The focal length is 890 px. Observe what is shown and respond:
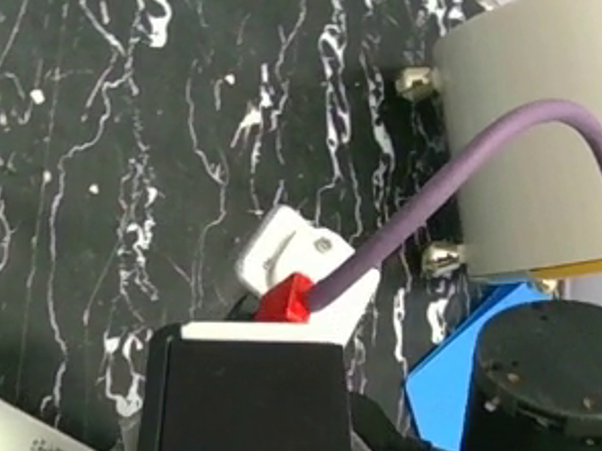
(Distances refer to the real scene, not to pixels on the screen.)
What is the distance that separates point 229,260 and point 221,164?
53mm

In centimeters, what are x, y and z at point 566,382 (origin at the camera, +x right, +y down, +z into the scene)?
(7.5, 4.5, 25.0)

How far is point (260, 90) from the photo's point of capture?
0.530 meters

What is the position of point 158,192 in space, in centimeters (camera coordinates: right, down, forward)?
(-7.3, -1.6, 45.1)

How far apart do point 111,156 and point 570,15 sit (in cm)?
28.8

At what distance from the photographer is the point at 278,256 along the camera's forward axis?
0.279 metres

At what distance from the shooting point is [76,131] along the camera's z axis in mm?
415

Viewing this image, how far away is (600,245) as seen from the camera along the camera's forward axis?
53.3 centimetres

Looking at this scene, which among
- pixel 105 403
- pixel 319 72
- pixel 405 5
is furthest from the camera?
pixel 405 5

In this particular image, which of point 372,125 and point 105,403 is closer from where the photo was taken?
point 105,403

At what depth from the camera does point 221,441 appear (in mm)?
95

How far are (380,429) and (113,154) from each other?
0.637 ft

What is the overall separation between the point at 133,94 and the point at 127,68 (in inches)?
0.52

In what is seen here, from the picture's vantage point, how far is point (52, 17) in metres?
0.415

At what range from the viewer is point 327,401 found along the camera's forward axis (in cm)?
9.9

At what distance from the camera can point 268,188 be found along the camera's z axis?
52.4 cm

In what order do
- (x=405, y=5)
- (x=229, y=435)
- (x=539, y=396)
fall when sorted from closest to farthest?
(x=229, y=435) → (x=539, y=396) → (x=405, y=5)

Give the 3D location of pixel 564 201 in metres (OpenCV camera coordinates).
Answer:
(0.159, -0.013, 0.546)

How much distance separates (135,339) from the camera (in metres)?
0.423

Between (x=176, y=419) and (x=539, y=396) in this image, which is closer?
(x=176, y=419)

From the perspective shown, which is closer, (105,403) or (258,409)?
(258,409)

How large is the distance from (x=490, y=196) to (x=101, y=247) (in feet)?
0.929

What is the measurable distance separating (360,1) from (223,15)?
153mm
